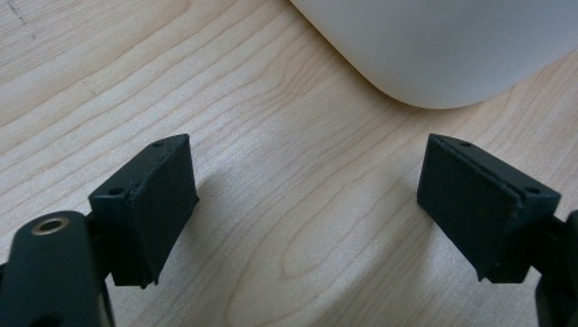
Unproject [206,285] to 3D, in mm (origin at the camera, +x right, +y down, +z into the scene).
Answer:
(-30, 44, 107)

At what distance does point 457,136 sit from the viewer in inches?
5.14

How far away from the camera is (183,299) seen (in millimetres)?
105

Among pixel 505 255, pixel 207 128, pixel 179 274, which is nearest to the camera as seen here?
pixel 505 255

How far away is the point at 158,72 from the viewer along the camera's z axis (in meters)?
0.136

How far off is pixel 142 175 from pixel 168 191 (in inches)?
0.40

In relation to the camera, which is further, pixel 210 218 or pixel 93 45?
pixel 93 45

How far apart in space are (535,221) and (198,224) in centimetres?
10.4

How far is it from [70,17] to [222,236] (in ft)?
0.440

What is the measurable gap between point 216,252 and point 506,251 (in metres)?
0.091

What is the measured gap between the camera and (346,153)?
129 millimetres

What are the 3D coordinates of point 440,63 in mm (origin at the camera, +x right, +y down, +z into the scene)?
(47, -31, 90)

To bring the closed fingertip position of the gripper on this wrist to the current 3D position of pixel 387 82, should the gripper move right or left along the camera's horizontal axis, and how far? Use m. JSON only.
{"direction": "right", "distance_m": 0.031}

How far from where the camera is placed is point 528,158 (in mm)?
131

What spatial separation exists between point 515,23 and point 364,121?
6.6 centimetres

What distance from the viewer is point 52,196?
114 millimetres

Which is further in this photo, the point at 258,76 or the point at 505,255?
the point at 258,76

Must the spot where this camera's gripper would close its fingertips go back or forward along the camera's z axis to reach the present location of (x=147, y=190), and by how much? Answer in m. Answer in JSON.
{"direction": "back", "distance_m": 0.036}

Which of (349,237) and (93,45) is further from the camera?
(93,45)

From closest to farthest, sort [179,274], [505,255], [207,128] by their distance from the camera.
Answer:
1. [505,255]
2. [179,274]
3. [207,128]

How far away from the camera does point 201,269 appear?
4.29 inches

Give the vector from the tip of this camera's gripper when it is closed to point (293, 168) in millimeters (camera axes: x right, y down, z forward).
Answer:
(-3, 7, 17)

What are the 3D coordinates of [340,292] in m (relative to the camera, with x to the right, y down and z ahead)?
(0.018, 0.047, 0.107)

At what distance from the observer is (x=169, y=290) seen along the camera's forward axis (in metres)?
0.106

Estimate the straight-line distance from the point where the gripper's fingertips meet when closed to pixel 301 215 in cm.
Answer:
2.7

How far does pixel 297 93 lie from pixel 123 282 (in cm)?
10.1

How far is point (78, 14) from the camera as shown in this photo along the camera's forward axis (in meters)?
0.146
